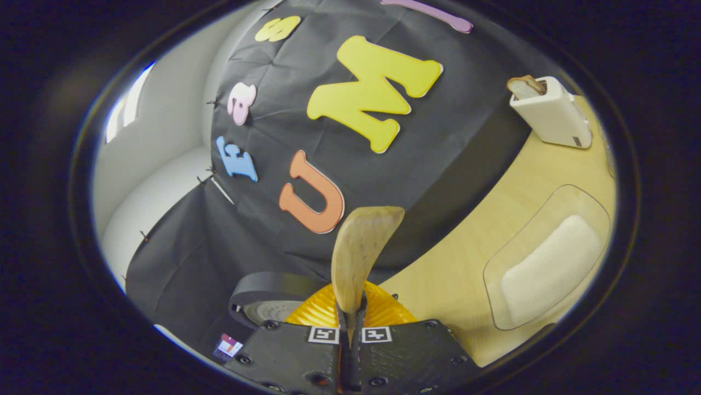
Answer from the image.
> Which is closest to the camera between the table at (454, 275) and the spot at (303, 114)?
table at (454, 275)
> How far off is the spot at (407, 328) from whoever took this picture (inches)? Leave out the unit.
2.6
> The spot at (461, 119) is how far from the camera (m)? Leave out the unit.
0.368
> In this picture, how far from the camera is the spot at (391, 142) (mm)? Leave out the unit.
496
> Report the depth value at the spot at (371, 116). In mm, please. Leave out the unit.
462
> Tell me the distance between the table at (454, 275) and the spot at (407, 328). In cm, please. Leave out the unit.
44.5
